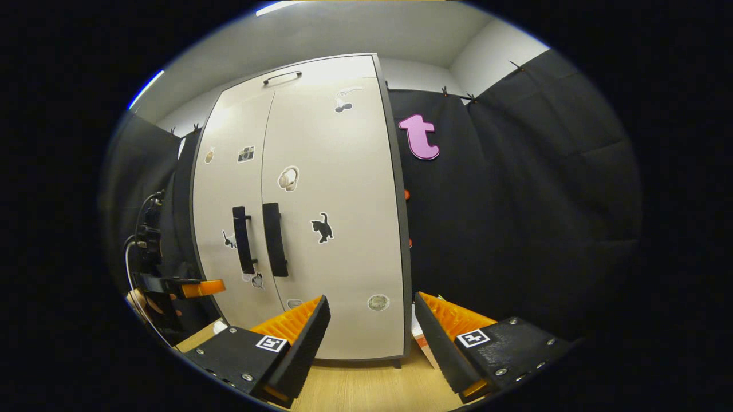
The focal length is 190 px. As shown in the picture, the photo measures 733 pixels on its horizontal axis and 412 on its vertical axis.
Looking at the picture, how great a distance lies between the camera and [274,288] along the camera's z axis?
31.1 centimetres

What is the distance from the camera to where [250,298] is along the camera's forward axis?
1.020 ft

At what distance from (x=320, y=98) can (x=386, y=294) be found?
50.1 cm

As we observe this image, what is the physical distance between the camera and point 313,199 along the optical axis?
1.052 feet

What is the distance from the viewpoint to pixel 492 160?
2.565 feet

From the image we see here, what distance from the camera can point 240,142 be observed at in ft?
1.08

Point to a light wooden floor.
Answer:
[361, 389]

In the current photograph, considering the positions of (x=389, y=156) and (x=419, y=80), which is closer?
(x=389, y=156)

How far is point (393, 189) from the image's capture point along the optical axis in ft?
1.06

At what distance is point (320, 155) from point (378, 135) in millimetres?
123

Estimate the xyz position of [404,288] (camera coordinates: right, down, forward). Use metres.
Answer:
(0.071, 0.172, 0.319)

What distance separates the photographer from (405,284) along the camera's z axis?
320 millimetres

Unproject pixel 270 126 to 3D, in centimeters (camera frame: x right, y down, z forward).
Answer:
(-22.1, -21.6, 33.0)

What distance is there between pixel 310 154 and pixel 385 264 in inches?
10.80

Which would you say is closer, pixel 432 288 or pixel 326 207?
pixel 326 207

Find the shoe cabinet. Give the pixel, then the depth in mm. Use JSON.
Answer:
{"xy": [338, 189], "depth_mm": 323}

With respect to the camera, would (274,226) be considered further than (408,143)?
No

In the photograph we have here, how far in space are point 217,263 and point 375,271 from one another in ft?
1.26

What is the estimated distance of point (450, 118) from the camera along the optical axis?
84.1cm
